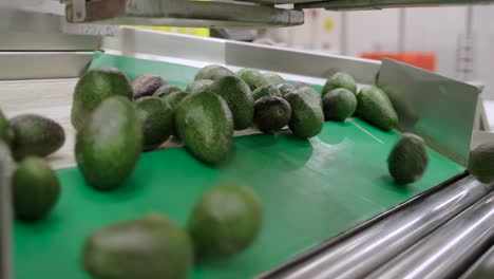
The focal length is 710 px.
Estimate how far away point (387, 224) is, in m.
0.910
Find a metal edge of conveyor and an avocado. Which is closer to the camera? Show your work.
Metal edge of conveyor: pixel (239, 55), depth ≈ 134.0 cm
Avocado: pixel (109, 144), depth ≈ 77.0 cm
Depths: 77.0 < 134.0
Answer: avocado
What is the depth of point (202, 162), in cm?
85.6
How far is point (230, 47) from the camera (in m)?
1.345
